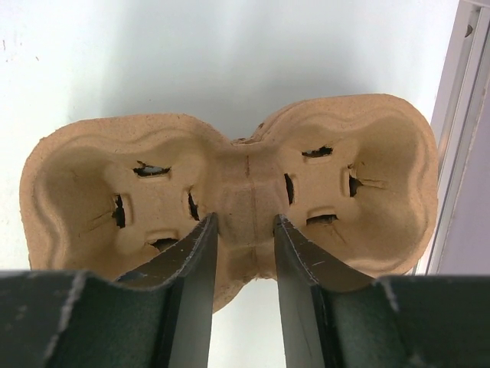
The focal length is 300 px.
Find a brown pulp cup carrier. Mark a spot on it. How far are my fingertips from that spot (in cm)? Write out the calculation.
Where the fingertips would meet: pixel (245, 220), depth ≈ 14.9 cm
Brown pulp cup carrier: pixel (115, 188), depth ≈ 17.1 cm
Ahead = object depth - fingertip depth = 17.1 - 14.9 = 2.2 cm
Right of the fingertips ≈ -7.5 cm
Down from the fingertips ≈ -1.6 cm
Straight-line distance = sqrt(ahead^2 + right^2 + down^2) = sqrt(2.2^2 + (-7.5)^2 + (-1.6)^2) = 8.0 cm
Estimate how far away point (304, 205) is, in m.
0.186
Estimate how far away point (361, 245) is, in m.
0.172
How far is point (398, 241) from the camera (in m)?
0.165
